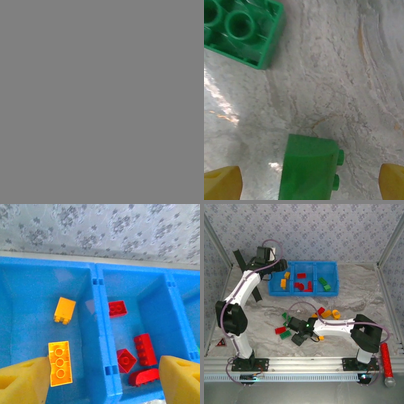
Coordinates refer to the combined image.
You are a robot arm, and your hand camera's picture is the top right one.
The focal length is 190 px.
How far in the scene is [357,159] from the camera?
0.12 meters

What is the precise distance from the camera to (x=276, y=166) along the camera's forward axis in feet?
0.39

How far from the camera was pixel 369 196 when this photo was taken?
4.82 inches

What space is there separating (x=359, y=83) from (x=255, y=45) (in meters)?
0.06

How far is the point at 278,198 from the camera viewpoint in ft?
0.29

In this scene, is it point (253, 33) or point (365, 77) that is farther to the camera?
point (365, 77)

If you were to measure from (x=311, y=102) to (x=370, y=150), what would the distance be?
0.05 m

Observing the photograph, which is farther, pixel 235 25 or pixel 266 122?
pixel 266 122

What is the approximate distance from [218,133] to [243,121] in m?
0.02

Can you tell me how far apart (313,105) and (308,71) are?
0.82 inches

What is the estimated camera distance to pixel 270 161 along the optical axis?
0.390ft

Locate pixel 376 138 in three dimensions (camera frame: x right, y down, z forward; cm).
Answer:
(4.6, 2.4, 11.8)

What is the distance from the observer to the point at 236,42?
102 mm

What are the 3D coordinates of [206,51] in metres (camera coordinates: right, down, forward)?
(-0.056, -0.028, 0.111)

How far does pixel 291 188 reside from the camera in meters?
0.09

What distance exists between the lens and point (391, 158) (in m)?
0.12

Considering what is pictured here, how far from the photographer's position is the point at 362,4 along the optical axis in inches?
4.26

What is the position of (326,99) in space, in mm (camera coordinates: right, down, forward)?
(14, 0, 115)

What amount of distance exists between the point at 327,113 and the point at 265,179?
0.06 meters

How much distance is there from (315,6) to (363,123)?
7.5cm
